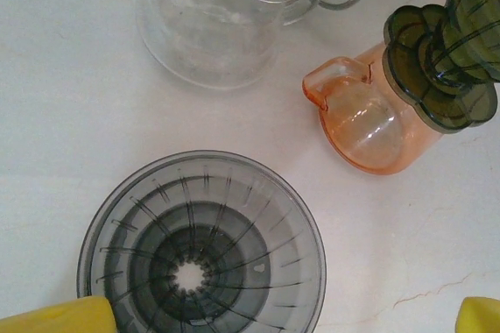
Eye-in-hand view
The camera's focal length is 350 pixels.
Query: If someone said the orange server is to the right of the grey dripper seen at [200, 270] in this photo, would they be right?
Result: Yes.
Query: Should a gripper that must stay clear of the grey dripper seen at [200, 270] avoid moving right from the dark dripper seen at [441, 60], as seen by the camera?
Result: No.
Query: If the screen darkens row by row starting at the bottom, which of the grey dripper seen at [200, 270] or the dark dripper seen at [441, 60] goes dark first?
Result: The grey dripper.
